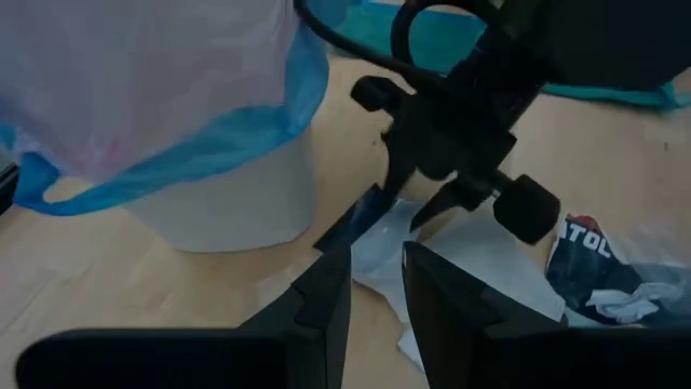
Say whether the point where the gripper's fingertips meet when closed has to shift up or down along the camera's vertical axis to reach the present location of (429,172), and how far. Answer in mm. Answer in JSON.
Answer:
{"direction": "up", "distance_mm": 36}

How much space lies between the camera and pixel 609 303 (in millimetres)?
258

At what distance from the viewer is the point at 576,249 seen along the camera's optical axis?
0.283 m

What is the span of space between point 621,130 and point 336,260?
1.392 feet

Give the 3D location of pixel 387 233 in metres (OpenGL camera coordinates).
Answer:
(0.035, -0.032, -0.310)

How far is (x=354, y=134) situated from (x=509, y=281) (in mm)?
215

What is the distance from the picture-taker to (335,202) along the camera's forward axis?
34.0 centimetres

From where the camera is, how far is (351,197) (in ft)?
1.122

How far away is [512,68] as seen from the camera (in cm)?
20.7

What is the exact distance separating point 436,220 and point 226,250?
0.191m

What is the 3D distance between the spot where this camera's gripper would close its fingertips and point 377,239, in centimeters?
20.0

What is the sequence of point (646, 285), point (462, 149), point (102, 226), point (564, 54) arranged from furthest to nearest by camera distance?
point (102, 226), point (646, 285), point (462, 149), point (564, 54)

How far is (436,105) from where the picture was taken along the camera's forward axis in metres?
0.203

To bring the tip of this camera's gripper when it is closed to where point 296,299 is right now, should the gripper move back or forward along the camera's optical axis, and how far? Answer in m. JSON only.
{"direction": "back", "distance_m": 0.041}

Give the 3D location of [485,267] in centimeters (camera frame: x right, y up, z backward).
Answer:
(11.0, -5.6, -28.0)

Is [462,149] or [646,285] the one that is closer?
[462,149]

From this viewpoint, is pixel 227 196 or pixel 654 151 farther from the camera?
pixel 654 151

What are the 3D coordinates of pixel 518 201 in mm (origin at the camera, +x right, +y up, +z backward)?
(114, -2, -233)

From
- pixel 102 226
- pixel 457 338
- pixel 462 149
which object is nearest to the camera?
pixel 457 338

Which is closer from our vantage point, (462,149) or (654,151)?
(462,149)

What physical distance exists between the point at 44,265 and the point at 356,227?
287 millimetres

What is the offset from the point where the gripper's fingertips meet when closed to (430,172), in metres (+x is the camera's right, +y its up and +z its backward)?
(0.044, 0.036, -0.121)

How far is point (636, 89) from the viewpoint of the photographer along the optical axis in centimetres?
15.7

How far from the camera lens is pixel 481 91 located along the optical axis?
214 millimetres

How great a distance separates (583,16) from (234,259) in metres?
0.291

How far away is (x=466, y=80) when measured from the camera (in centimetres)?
21.5
